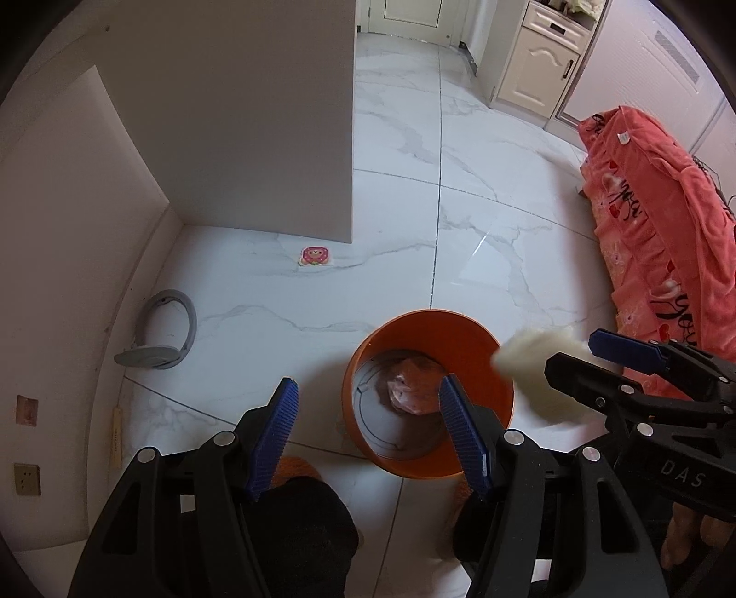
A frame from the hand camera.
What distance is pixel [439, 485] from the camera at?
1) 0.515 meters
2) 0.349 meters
1
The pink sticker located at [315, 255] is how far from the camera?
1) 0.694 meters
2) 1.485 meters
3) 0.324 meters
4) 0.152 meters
1
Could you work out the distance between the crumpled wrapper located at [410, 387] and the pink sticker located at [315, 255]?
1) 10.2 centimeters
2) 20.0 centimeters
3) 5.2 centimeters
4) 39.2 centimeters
4
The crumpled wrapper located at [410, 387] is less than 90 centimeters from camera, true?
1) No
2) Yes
2
